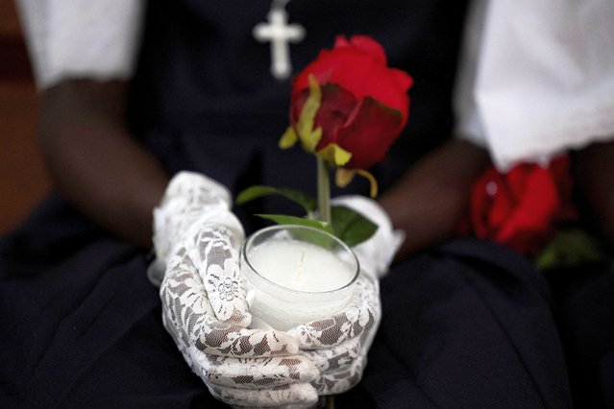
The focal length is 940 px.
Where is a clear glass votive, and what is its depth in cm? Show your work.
Location: (297, 275)
Endpoints: (241, 272), (357, 276)
Apparent size = √((357 − 241)² + (276 − 272)²) = 116 px
Real size ≈ 6.5 cm
Distance from the camera = focal length × real size ÷ apparent size = 940 × 6.5 ÷ 116 = 52.7 cm
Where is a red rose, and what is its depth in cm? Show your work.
Location: (349, 104)
Endpoints: (324, 157), (378, 43)
Apparent size = √((378 − 324)² + (157 − 43)²) = 126 px
Real size ≈ 6.9 cm
Distance from the camera = focal length × real size ÷ apparent size = 940 × 6.9 ÷ 126 = 51.5 cm
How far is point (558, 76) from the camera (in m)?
0.711
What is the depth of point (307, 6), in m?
0.733
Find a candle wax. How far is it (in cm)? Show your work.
Location: (300, 266)
Endpoints: (249, 254), (352, 276)
Apparent size = √((352 − 249)² + (276 − 254)²) = 105 px
Real size ≈ 5.9 cm
Distance from the camera = focal length × real size ÷ apparent size = 940 × 5.9 ÷ 105 = 52.8 cm
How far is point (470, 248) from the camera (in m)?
0.687
